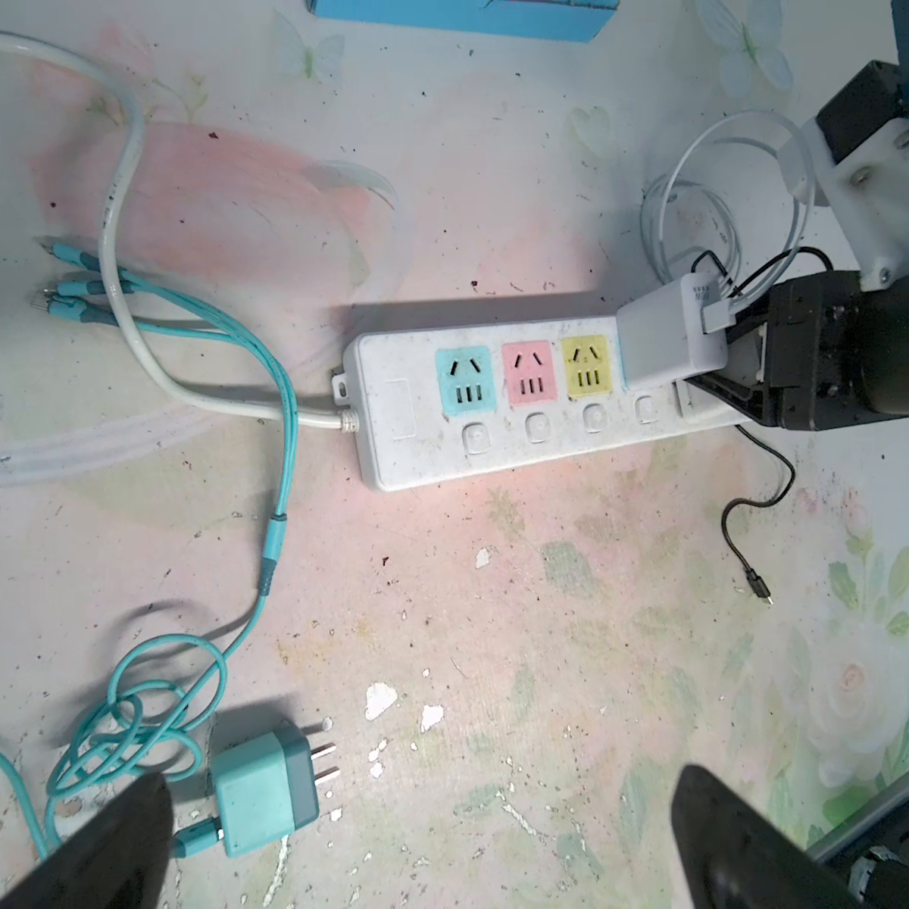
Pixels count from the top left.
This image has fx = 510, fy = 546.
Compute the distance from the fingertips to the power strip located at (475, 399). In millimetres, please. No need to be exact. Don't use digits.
two hundred ten millimetres

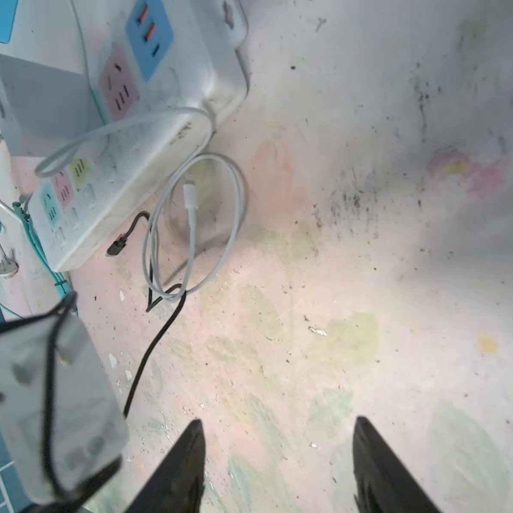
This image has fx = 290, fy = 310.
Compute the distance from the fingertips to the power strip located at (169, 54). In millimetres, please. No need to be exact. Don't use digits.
one hundred seventy-five millimetres

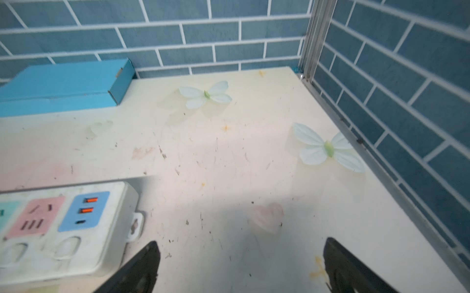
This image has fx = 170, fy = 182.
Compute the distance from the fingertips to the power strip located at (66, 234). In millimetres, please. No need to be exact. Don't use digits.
one hundred sixty-two millimetres

